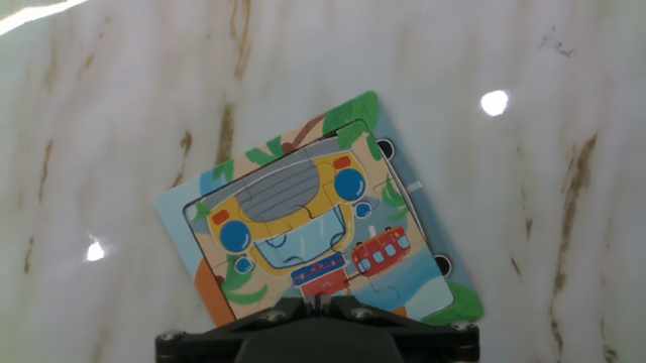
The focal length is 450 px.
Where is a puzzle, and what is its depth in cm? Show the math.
Pixel: (297, 223)
Edges: (209, 311), (427, 202)
Span in the image = sqrt((427 - 209)**2 + (311 - 202)**2) = 244 px
Physical span ~ 14.3 cm
Depth = focal length * physical span / span in the image = 450 * 14.3 / 244 = 26.4 cm
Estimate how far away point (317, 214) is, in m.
0.266
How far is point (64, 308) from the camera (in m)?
0.271
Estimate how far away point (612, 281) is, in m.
0.270
